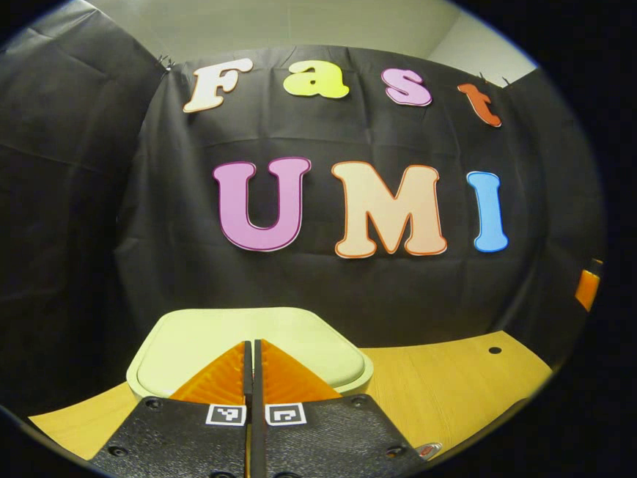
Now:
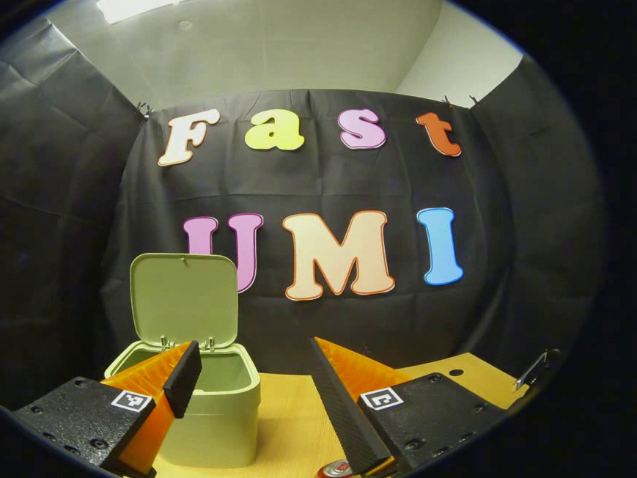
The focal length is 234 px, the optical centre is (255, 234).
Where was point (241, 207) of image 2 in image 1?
[283, 152]
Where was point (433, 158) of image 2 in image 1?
[476, 126]
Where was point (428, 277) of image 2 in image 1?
[477, 242]
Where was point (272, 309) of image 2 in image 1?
[316, 269]
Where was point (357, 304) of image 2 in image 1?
[408, 267]
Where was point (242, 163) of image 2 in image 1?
[282, 108]
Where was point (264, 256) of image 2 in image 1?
[311, 206]
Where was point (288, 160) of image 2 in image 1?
[333, 109]
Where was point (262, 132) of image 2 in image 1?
[302, 80]
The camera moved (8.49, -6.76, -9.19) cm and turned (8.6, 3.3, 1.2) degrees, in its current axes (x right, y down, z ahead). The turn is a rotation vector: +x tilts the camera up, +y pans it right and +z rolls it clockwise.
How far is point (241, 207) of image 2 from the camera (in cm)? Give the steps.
Same point in image 1: (283, 152)
Lens distortion: too large to triangulate
Depth ~ 76.6 cm
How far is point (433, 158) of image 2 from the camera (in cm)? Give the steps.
Same point in image 1: (476, 126)
Lens distortion: too large to triangulate
Depth ~ 63.6 cm
